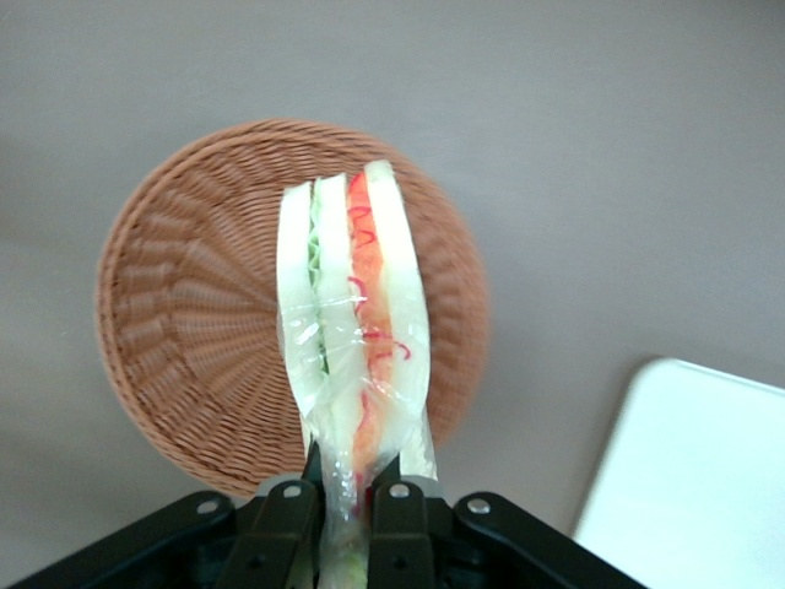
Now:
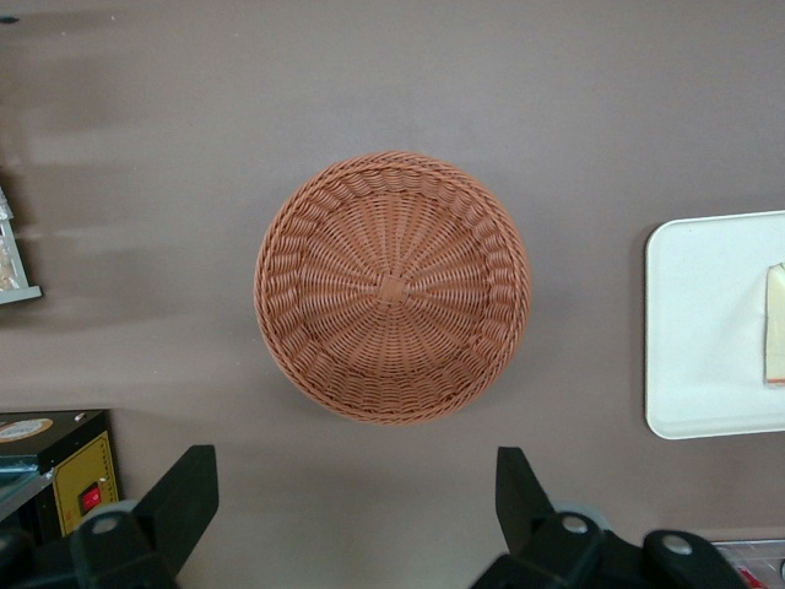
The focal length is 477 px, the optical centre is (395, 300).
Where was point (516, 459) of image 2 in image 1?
on the gripper
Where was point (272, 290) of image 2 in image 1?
[133, 257]
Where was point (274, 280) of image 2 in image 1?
[140, 244]
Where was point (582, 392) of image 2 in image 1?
hidden
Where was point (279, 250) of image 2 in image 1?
[159, 207]
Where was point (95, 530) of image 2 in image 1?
on the gripper
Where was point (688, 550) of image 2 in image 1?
on the gripper
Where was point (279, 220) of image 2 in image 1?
[171, 165]
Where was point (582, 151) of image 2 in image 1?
[601, 232]
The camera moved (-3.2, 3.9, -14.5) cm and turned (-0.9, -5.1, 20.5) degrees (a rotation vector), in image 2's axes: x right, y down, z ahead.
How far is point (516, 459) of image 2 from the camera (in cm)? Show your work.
Same point in image 1: it moves with the camera, so can't triangulate
Depth ≈ 13.5 cm
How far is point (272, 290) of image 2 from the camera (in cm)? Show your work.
Same point in image 1: (133, 257)
Lens distortion: small
Corrected for the turn = (133, 257) rotated by (0.9, 5.1, -20.5) degrees = (185, 335)
Parallax in x = 185 - 272 = -87 px
Pixels from centre = 185 - 395 = -210 px
Depth = (focal length * move right - pixels from centre * move ahead) / parallax = (477 * (-3.2) - (-210) * (-14.5)) / (-87) = (-1526.4 - 3045) / (-87) = -4571.4 / (-87) = 52.5 cm
